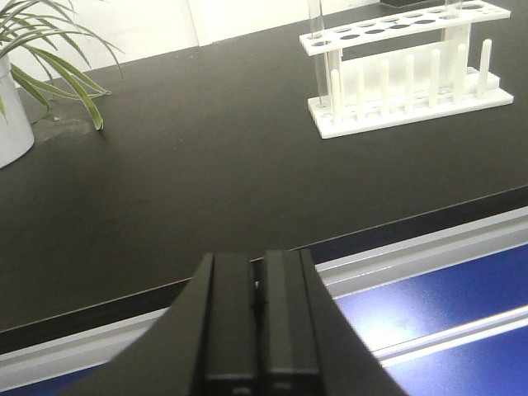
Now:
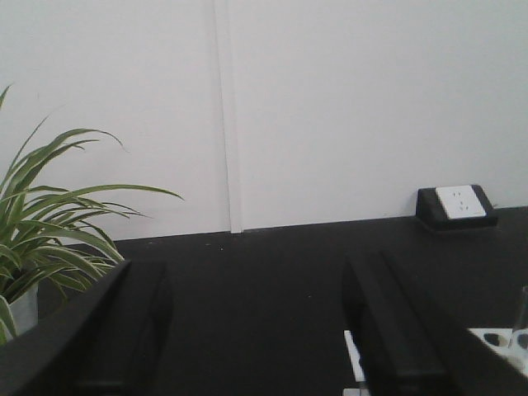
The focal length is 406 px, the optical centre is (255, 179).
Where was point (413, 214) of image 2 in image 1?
[378, 1]
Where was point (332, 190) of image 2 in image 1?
out of view
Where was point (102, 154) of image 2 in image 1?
out of view
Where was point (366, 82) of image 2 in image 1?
out of view
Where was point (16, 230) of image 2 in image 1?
out of view
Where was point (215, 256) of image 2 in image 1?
[186, 61]
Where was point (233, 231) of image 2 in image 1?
[201, 44]
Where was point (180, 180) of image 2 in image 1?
out of view
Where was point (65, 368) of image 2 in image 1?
on the gripper
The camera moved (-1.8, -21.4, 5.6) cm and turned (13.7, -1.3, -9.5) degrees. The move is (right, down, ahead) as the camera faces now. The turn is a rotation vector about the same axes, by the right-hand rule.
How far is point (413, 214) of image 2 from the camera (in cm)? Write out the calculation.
In image 1: (378, 1)
Lens distortion: small
Without the rotation = (378, 1) rotated by (-13.7, 1.3, 9.5) degrees = (398, 128)
Shift in y = 128 - 214 = -86 px
Pixels from centre = 128 - 179 = -51 px
Depth = (focal length · move down - pixels from centre · move ahead) / shift = (406 · (-21.4) - (-51) · 5.6) / (-86) = (-8688.4 - (-285.6)) / (-86) = -8402.8 / (-86) = 97.7 cm
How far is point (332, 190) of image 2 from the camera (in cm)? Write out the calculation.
In image 1: out of view, so can't triangulate
Depth ≈ 94.0 cm
